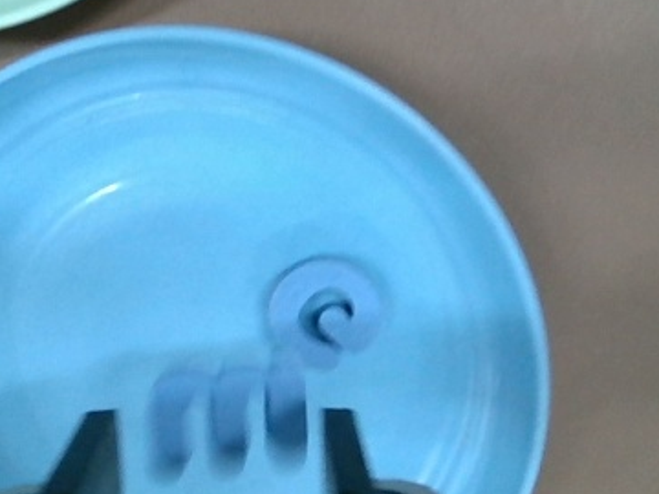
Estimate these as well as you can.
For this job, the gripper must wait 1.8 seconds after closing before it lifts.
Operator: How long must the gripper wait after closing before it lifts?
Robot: It must wait 1.8 seconds.
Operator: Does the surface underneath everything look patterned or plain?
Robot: It looks plain, with no clear pattern on it.
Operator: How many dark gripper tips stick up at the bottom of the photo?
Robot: Two
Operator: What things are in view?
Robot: Blue plate, bluish-purple curled piece, edge of a pale green dish, dark gripper tips, brown surface
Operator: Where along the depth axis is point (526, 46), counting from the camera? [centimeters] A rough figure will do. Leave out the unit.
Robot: 20
